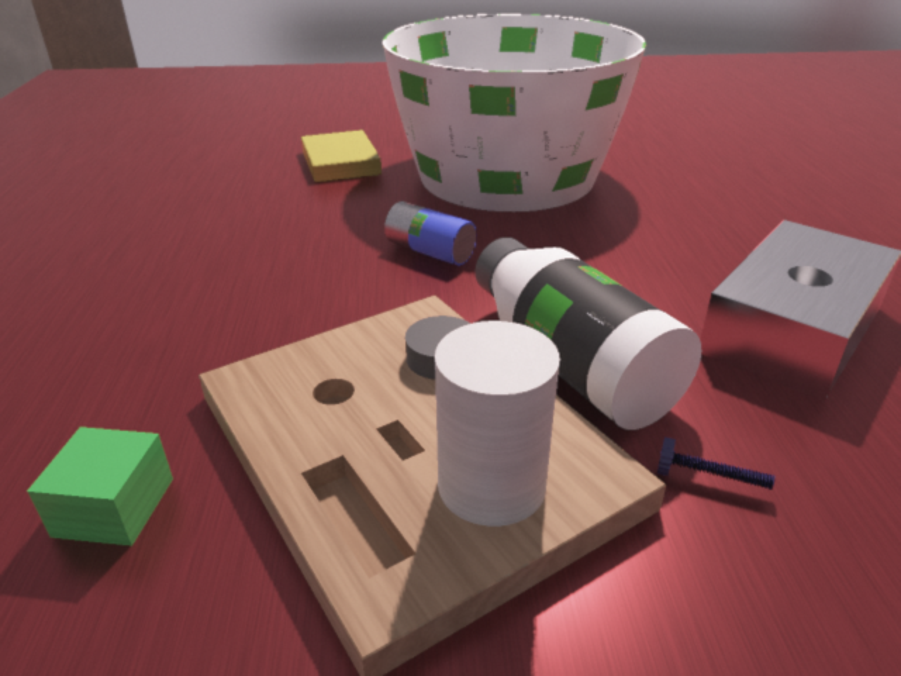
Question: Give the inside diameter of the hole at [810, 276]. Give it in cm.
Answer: 2.0

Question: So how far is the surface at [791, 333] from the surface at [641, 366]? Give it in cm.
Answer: 8.2

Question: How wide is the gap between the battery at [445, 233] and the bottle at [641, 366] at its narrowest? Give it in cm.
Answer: 4.3

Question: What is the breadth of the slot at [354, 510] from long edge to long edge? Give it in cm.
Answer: 1.7

